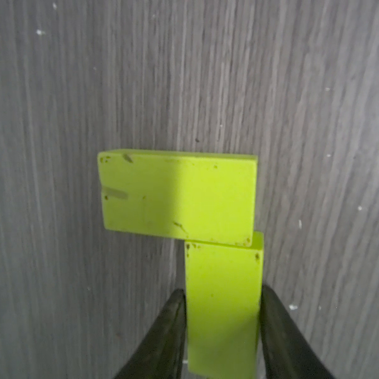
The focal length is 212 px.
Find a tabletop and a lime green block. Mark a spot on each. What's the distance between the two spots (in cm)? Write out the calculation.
Tabletop: at (42, 163), depth ≈ 10.4 cm
Lime green block: at (222, 269), depth ≈ 7.9 cm
Offset across the image ≈ 9.7 cm
Depth offset = 10.4 − 7.9 = 2.5 cm
Distance = √(offset across the image² + depth offset²) = √(9.7² + 2.5²) = 10.0 cm
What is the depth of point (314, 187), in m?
0.080
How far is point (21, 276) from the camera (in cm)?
12.5
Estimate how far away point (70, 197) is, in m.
0.105
